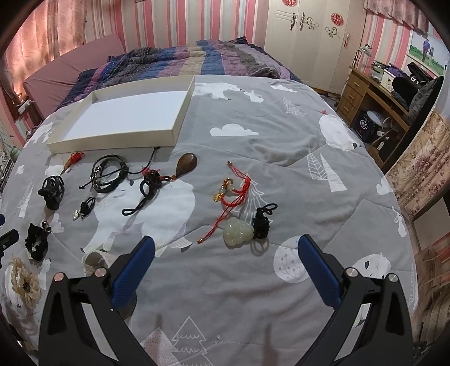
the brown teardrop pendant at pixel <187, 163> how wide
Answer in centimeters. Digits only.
3.2
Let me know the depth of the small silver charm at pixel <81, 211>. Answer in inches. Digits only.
6.9
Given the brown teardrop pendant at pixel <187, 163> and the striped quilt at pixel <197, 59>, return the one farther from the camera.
striped quilt
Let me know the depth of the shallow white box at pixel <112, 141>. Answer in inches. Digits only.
9.3
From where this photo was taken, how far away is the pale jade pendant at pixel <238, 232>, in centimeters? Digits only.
18.3
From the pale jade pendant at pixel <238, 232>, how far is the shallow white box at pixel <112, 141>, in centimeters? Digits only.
24.2
